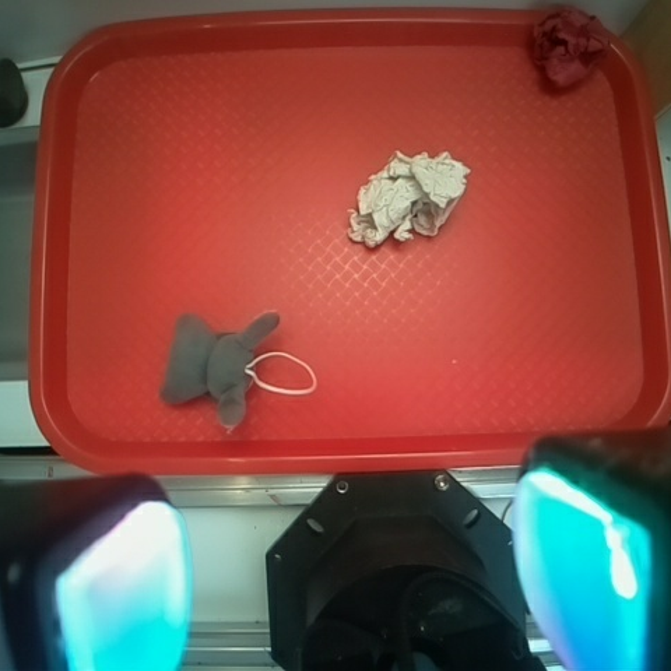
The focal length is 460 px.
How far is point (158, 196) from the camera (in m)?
0.30
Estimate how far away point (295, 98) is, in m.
0.31
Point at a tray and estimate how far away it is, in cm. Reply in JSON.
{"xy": [183, 168], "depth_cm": 30.4}
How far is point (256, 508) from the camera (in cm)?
29.0
